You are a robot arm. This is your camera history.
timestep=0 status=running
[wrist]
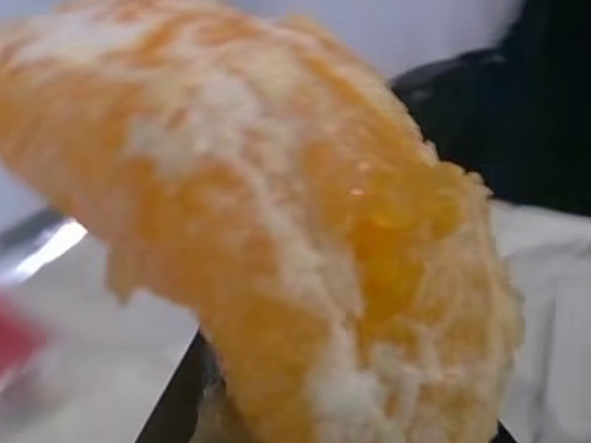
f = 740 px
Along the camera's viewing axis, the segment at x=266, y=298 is 0.057 metres out.
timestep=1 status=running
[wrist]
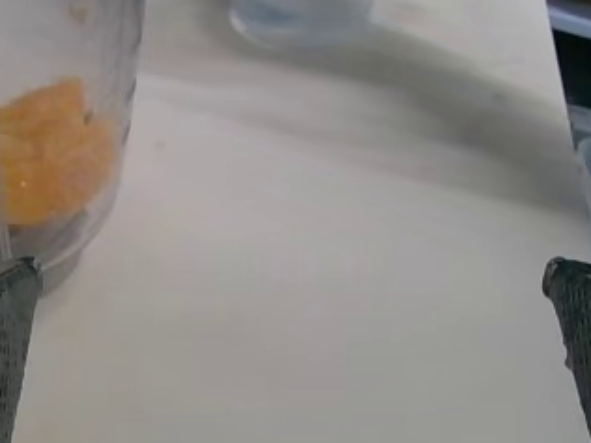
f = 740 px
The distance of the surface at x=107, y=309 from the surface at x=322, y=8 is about 0.232 metres.
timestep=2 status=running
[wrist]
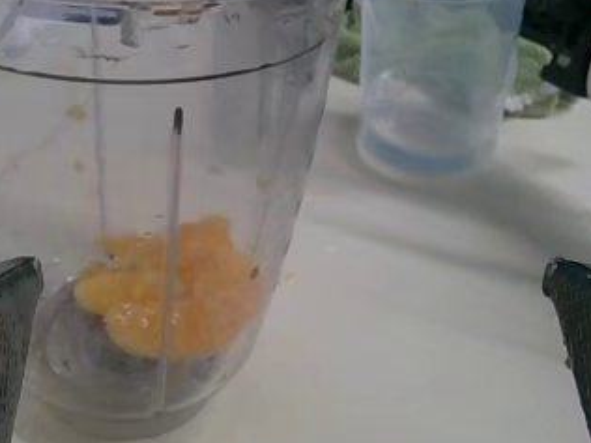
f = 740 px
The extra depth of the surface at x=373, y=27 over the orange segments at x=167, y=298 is 0.184 metres.
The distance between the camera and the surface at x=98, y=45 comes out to 0.159 metres.
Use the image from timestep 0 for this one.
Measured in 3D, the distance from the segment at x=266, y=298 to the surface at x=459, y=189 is 0.022 metres.
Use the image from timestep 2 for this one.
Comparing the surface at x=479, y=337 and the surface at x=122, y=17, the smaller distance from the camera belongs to the surface at x=122, y=17.
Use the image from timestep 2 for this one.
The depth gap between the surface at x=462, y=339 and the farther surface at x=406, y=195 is 0.091 metres.
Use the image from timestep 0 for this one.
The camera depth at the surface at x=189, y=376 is 0.067 metres.
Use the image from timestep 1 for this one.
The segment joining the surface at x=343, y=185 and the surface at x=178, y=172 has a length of 0.075 metres.
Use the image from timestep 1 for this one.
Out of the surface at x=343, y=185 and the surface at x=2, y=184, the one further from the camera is the surface at x=343, y=185.
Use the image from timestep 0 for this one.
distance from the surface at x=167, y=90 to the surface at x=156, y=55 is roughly 0.007 metres
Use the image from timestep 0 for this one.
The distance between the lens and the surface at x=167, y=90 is 0.065 metres.
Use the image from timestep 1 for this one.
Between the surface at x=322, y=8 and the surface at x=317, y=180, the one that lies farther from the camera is the surface at x=322, y=8.
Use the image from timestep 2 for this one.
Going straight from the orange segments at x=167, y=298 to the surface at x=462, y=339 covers 0.163 metres.
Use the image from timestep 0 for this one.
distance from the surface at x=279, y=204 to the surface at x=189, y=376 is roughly 0.019 metres
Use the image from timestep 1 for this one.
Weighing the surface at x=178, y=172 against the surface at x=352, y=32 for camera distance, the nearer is the surface at x=178, y=172.
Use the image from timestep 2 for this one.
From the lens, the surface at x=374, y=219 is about 0.405 metres away.
